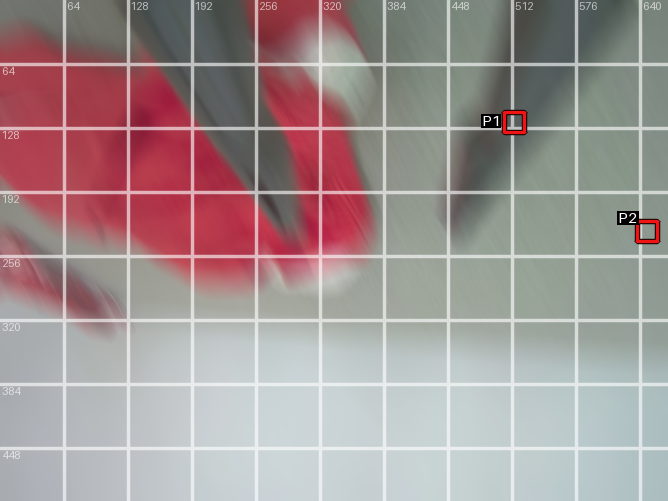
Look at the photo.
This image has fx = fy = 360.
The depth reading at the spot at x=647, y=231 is twenty centimetres.
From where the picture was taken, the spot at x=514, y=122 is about seven centimetres away.
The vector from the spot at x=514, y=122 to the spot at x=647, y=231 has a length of twenty-one centimetres.
